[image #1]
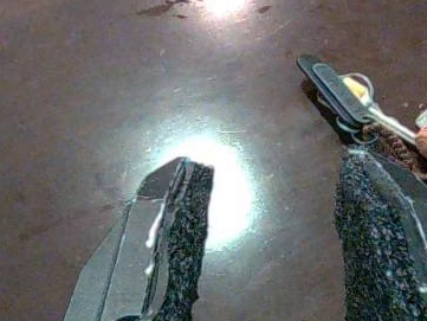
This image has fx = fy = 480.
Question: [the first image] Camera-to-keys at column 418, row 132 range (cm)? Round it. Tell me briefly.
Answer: Maybe 17 centimetres.

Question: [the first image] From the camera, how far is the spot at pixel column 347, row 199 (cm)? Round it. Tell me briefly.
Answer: Roughly 10 centimetres from the viewpoint.

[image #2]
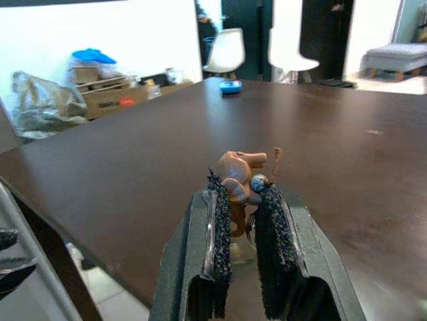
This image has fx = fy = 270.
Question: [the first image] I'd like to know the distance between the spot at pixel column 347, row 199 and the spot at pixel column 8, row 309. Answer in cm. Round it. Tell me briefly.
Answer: Estimated: 12 centimetres.

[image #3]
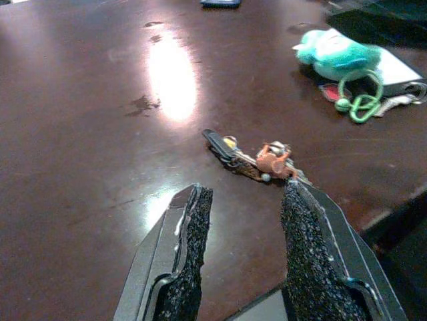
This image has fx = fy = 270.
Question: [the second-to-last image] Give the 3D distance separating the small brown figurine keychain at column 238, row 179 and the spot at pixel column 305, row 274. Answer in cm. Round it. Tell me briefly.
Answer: Best guess: 5 centimetres.

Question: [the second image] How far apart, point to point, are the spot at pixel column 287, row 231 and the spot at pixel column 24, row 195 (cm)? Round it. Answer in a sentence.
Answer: They're about 46 centimetres apart.

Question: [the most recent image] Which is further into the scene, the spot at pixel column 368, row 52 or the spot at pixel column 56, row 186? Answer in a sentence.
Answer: The spot at pixel column 368, row 52 is further away.

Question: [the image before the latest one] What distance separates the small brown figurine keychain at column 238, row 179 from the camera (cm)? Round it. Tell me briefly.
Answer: Approximately 11 centimetres.

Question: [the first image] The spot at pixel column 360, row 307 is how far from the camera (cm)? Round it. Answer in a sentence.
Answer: The camera is 9 centimetres from the spot at pixel column 360, row 307.

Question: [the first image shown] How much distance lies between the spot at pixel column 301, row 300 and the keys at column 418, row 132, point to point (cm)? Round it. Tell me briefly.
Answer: Around 7 centimetres.

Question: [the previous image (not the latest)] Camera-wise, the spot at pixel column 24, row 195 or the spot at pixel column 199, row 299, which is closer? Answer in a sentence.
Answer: That would be the spot at pixel column 199, row 299.

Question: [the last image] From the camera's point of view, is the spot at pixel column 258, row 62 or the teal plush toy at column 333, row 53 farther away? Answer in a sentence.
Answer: The spot at pixel column 258, row 62 is further.

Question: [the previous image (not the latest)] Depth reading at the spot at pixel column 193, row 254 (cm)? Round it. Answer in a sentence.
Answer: I'd estimate 7 centimetres.

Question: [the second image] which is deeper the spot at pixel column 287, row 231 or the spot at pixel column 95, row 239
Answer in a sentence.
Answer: That would be the spot at pixel column 95, row 239.

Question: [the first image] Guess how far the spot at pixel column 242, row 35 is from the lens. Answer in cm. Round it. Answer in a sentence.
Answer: The spot at pixel column 242, row 35 sits about 23 centimetres away.

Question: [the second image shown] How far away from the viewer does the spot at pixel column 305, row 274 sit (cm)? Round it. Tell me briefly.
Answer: Close to 6 centimetres.

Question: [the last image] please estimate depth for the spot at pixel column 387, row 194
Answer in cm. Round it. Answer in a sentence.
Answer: It's 20 centimetres away.

